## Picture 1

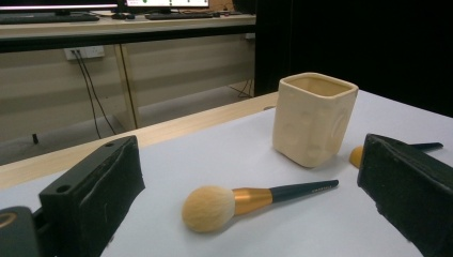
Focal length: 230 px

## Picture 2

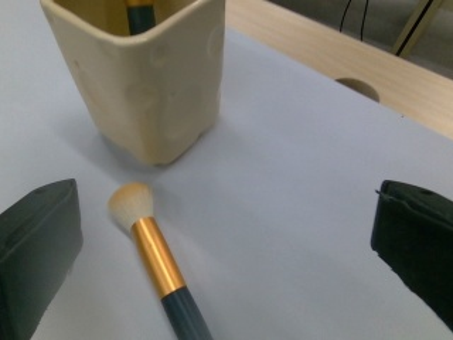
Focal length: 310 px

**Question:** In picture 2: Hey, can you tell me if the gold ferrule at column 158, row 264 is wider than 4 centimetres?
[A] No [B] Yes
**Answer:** [A] No

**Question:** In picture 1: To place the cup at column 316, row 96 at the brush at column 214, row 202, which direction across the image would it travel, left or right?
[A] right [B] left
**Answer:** [B] left

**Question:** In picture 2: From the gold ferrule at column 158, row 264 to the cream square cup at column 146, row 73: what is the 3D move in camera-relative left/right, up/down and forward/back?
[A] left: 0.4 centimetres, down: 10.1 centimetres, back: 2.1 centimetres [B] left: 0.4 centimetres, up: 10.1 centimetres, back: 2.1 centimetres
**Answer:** [B] left: 0.4 centimetres, up: 10.1 centimetres, back: 2.1 centimetres

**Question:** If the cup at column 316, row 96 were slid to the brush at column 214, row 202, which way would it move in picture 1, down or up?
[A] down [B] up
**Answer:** [A] down

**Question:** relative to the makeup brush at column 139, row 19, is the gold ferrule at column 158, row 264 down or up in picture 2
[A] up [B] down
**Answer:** [B] down

